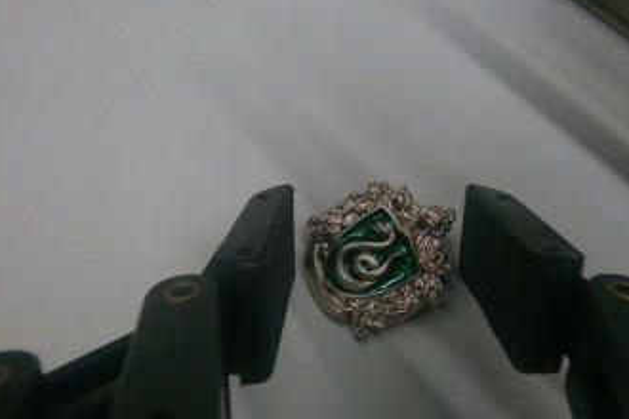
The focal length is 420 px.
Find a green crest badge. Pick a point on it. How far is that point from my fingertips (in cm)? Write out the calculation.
Where the fingertips would meet: at (367, 214), depth ~ 11.2 cm
Green crest badge: at (376, 261), depth ~ 10.0 cm
Ahead = object depth - fingertip depth = 10.0 - 11.2 = -1.2 cm
Right of the fingertips ~ 0.1 cm
Down from the fingertips ~ 1.1 cm
Distance = sqrt(ahead**2 + right**2 + down**2) = sqrt((-1.2)**2 + 0.1**2 + 1.1**2) = 1.6 cm
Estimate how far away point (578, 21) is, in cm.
14.1
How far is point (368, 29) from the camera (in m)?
0.140
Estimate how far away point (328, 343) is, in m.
0.103
